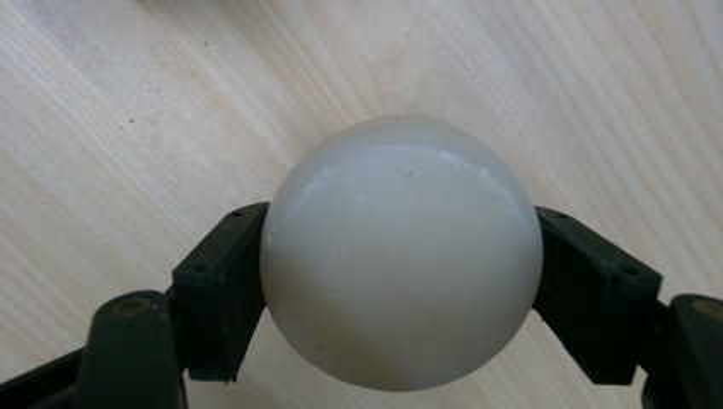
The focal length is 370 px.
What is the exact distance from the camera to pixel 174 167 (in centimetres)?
15.3

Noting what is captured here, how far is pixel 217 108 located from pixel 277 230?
3.60 inches

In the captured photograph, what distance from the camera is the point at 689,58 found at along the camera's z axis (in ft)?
0.521

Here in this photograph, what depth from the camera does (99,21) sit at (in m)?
0.139

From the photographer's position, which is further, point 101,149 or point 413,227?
point 101,149

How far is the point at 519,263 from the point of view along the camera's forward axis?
0.079m

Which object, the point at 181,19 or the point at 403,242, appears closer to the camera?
the point at 403,242

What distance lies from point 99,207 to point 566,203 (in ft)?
0.674

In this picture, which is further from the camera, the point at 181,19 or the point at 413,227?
the point at 181,19

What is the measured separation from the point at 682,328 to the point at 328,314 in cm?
6.3

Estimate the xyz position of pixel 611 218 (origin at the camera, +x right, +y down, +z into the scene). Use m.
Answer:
(0.118, 0.007, 0.174)

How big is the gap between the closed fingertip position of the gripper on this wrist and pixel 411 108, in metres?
0.064

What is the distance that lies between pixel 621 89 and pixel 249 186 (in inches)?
6.53

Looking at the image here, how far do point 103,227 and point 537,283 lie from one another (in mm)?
167

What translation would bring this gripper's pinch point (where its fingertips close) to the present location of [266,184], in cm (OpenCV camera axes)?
(-4.9, -1.5, 4.6)

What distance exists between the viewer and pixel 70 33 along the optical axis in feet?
0.455

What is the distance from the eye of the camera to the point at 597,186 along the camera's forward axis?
17.0 cm

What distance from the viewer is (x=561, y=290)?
3.17 inches

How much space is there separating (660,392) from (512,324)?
0.089ft

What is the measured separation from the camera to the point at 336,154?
7.5cm

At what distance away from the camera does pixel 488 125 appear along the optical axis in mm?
159

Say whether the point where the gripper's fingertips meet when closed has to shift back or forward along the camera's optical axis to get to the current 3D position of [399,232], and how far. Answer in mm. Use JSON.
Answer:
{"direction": "back", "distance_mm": 37}

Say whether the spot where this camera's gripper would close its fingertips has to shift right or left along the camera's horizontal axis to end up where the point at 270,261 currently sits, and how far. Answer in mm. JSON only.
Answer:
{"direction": "left", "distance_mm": 29}

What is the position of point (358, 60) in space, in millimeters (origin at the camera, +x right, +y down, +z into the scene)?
(-1, -58, 149)

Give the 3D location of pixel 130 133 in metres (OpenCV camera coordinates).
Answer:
(-0.093, -0.028, 0.149)
